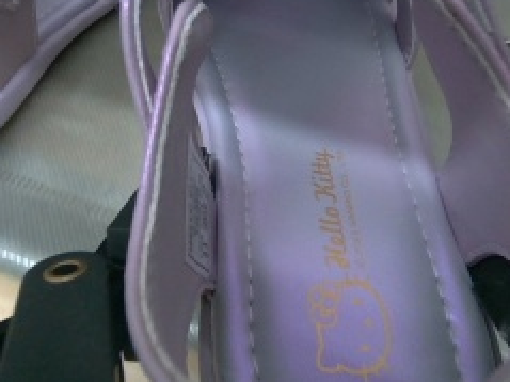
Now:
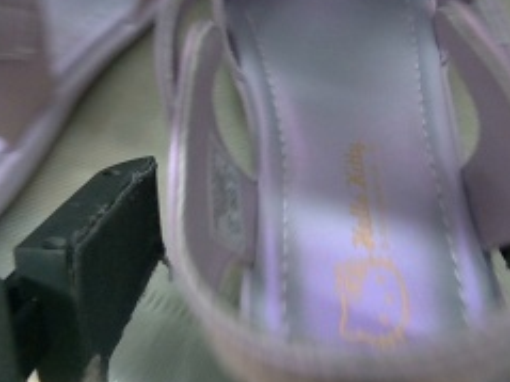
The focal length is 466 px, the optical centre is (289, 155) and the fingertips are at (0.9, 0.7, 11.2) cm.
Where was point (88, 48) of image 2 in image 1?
[66, 15]
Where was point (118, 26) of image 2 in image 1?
out of view
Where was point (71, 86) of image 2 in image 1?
[50, 45]
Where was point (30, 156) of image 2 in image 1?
[12, 100]
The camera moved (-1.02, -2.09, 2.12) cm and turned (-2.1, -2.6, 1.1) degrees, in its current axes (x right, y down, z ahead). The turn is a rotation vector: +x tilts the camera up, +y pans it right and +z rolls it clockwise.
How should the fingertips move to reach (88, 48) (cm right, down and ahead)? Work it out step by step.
Same point in image 1: (66, 15)
Lens distortion: small
With the camera's turn undone = (66, 15) rotated by (2.1, 2.6, -1.1) degrees = (86, 3)
Disparity in y = 3 - 48 = -45 px
Pixels from centre = 3 - 155 = -152 px
Depth = (focal length × move down - pixels from centre × move ahead) / disparity = (466 × (-2.09) - (-152) × 2.12) / (-45) = (-973.94 - (-322.24)) / (-45) = -651.7 / (-45) = 14.5 cm
Right of the camera = (x - centre x) × depth / focal length = (88 - 289) × 14.5 / 466 = -6.3 cm
Down from the camera = (y - centre y) × depth / focal length = (48 - 155) × 14.5 / 466 = -3.3 cm
From the fingertips = (right, down, depth) - fingertips = (-6.3, -3.3, 14.5) - (0.9, 0.7, 11.2) = (-7.2, -4.0, 3.3) cm
Between the fingers? no
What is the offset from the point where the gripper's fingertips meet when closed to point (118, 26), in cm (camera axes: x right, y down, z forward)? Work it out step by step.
Same point in image 1: out of view, so can't triangulate
Depth ≈ 15.3 cm
Right of the camera = (x - centre x) × depth / focal length = (118 - 289) × 15.3 / 466 = -5.6 cm
Down from the camera = (y - centre y) × depth / focal length = (26 - 155) × 15.3 / 466 = -4.2 cm
From the fingertips = (right, down, depth) - fingertips = (-5.6, -4.2, 15.3) - (0.9, 0.7, 11.2) = (-6.5, -4.9, 4.1) cm
Between the fingers? no
